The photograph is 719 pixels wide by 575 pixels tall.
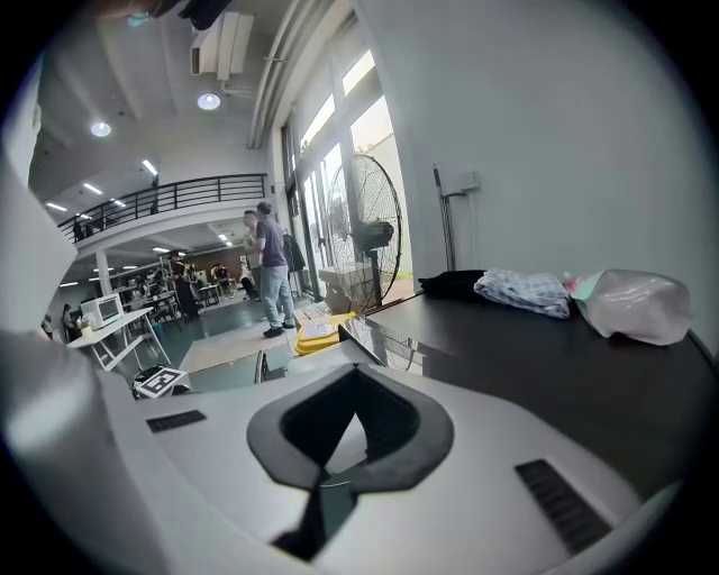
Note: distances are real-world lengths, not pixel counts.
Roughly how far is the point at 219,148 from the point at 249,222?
493.1 centimetres

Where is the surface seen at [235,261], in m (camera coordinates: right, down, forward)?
(-4.385, -0.711, 5.448)

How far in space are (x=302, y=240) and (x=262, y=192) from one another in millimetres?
3103

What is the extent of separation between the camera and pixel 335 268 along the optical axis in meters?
1.630

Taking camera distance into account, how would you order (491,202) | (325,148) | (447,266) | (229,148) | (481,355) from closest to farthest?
(481,355) < (491,202) < (447,266) < (325,148) < (229,148)

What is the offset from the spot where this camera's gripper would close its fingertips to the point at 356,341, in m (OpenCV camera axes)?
(0.010, 0.046, 0.157)

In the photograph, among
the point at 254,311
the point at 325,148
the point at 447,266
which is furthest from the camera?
the point at 254,311

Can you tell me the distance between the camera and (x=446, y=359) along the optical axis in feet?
0.574

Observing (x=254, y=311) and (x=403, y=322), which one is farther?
(x=254, y=311)

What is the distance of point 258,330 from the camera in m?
2.588

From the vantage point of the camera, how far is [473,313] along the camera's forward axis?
0.887 feet

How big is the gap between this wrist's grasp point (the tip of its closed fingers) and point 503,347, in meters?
0.208

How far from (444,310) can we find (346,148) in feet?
7.842

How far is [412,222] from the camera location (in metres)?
0.956

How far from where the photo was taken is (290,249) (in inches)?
142.61

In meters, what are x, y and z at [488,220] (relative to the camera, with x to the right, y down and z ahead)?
(0.599, -0.269, 0.620)

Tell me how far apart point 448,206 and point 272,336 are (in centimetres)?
260.3

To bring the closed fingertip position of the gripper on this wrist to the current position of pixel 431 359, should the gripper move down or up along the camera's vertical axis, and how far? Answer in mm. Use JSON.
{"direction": "down", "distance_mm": 43}

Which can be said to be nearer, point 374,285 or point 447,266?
point 447,266

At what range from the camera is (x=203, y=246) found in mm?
4716

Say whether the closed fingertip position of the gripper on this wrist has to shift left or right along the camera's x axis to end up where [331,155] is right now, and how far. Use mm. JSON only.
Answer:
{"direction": "left", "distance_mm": 344}

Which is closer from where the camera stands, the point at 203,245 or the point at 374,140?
the point at 374,140

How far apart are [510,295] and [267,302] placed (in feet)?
8.058

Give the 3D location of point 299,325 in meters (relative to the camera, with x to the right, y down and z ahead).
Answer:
(-0.472, 0.382, 1.380)

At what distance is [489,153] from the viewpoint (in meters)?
0.516

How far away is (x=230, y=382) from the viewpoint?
132.2cm

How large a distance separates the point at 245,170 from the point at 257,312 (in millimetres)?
5010
